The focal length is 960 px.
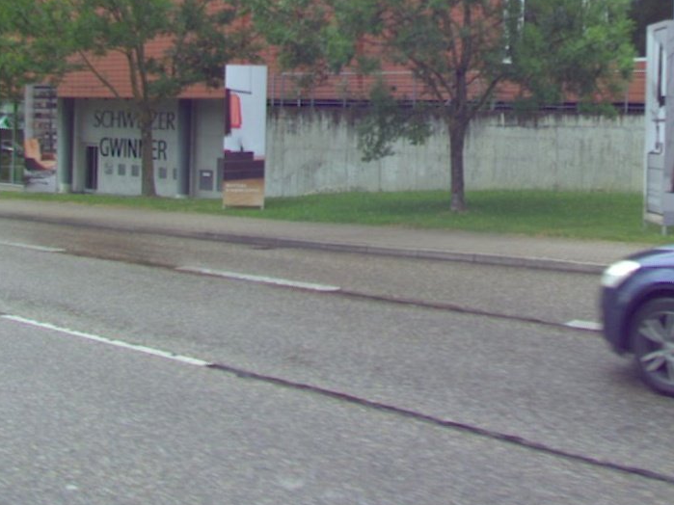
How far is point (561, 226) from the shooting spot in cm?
1560

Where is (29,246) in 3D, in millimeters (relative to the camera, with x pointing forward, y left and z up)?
(15941, 4918, 135)

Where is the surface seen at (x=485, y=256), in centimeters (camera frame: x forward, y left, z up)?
(1294, -200, -6)

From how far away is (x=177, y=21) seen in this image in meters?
24.6

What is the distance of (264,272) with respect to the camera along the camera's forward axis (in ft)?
40.2

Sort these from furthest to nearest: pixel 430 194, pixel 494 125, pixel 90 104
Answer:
pixel 90 104 > pixel 494 125 > pixel 430 194

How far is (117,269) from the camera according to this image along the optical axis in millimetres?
12441

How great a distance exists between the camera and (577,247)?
13171 mm

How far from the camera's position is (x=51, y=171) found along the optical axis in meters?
27.8

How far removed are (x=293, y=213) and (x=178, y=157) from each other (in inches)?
734

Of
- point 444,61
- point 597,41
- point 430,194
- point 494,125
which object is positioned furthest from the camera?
point 494,125

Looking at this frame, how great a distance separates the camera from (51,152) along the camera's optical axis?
91.0ft

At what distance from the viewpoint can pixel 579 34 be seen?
15.3 meters

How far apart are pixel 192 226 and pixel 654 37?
29.1 feet

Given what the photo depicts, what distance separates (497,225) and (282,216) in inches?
201

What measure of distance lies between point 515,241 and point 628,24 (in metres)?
4.67

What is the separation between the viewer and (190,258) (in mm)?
14012

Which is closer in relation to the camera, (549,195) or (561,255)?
(561,255)

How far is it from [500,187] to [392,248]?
36.5ft

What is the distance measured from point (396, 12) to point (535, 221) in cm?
419

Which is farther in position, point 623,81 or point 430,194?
point 430,194

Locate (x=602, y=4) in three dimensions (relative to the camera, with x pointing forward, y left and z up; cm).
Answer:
(1488, -426, 385)

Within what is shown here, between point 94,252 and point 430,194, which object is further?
point 430,194
